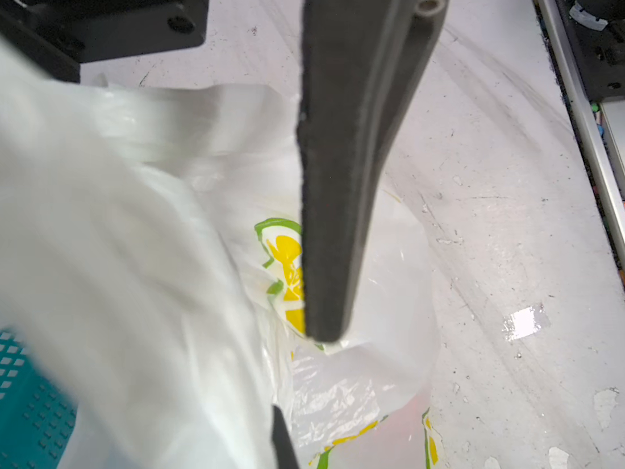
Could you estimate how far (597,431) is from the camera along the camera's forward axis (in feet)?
1.098

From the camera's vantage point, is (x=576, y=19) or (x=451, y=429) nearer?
(x=451, y=429)

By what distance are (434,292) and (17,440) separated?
411 mm

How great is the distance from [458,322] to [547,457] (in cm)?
10.8

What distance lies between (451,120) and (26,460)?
513 mm

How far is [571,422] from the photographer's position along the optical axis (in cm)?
33.7

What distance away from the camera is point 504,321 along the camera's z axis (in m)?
0.356

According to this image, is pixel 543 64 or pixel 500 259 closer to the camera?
pixel 500 259

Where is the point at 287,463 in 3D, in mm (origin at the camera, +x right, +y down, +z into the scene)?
(-5, 41, 77)

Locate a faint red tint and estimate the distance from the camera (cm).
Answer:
(395,437), 33.7 cm

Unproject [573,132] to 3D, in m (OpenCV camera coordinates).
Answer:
(0.245, -0.093, 0.398)

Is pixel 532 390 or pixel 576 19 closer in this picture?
pixel 532 390

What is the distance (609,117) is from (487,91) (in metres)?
0.108

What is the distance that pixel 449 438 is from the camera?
0.336 metres

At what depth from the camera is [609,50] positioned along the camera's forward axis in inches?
15.69

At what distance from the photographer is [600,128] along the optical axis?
1.312ft

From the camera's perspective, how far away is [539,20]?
43.7 centimetres

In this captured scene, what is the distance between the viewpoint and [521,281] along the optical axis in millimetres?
364
